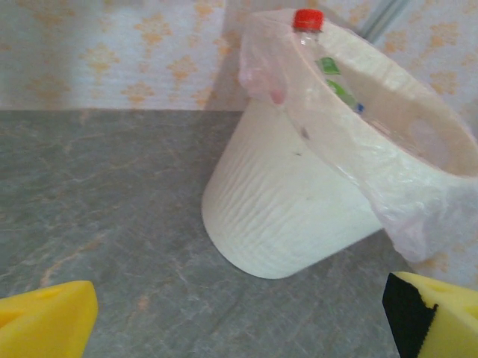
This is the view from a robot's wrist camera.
how far ahead along the gripper direction is the green label at column 327, row 63
A: 7.0 cm
B: 73.6 cm
C: 33.7 cm
D: 15.4 cm
C: 33.7 cm
How big a vertical shift, in the end effector's frame, aims the gripper at the green label at column 327, row 63?
A: 4.3 cm up
B: 4.3 cm down
A: 4.3 cm up
How far off are the gripper fingertips from the bottle?
A: 15.8 cm
B: 28.6 cm
B: 28.6 cm
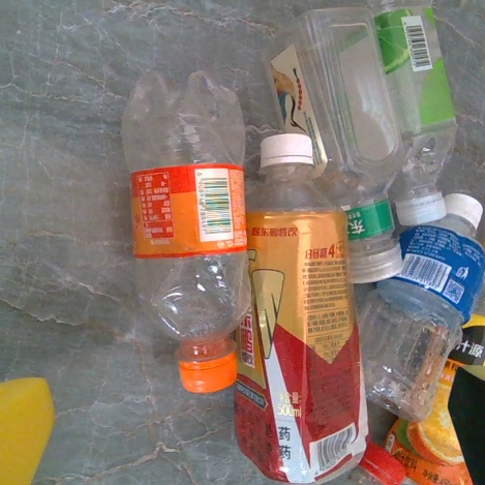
how far ahead along the gripper direction is the white label at column 413, row 25
A: 15.4 cm
B: 21.6 cm
B: 21.6 cm
How big a vertical shift, in the end effector's frame, aims the gripper at the white label at column 413, row 25?
A: 8.2 cm down
B: 8.2 cm up
B: 8.2 cm up
How far off are the gripper fingertips from the orange juice bottle at column 427, row 448?
A: 12.7 cm
B: 3.9 cm
C: 23.1 cm
D: 7.0 cm
C: 23.1 cm
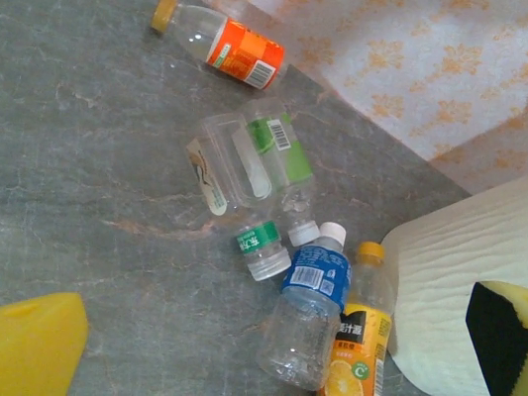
how far ahead along the gripper direction is the green label at column 257, row 238
A: 13.0 cm
B: 22.6 cm
B: 22.6 cm
How big a vertical shift, in the end effector's frame, aims the gripper at the orange juice bottle at column 356, row 375?
A: 26.0 cm down
B: 26.0 cm up
A: 26.0 cm down
